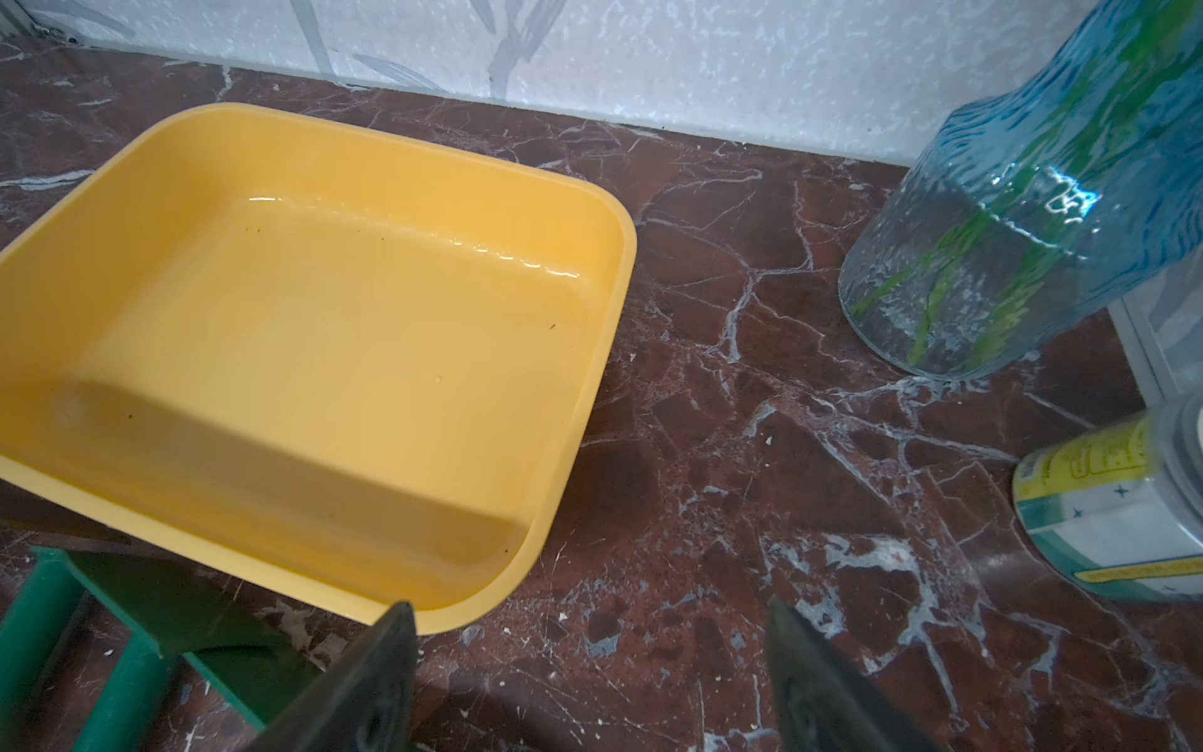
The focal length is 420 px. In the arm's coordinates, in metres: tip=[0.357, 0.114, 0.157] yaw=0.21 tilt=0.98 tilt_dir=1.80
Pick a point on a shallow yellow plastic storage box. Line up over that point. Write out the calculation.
Shallow yellow plastic storage box: at (311, 311)
Where the gripper would land: (595, 629)
Gap right in the image ≈ -0.210 m
Gap up in the image ≈ 0.187 m
Image right, in the arm's axes = (cos(yaw), sin(yaw)) = (cos(0.21), sin(0.21)) = (0.978, 0.208)
Image up, in the arm's axes = (-sin(yaw), cos(yaw)) = (-0.208, 0.978)
Move = gap right · image right + gap up · image up = -0.210 · (0.978, 0.208) + 0.187 · (-0.208, 0.978) = (-0.244, 0.139) m
New position = tip + move = (0.357, 0.114) + (-0.244, 0.139) = (0.113, 0.253) m
Length of the move = √((-0.244)² + 0.139²) = 0.281 m
Lined up before the move (within 0.02 m)? 0.281 ≥ 0.02, so no
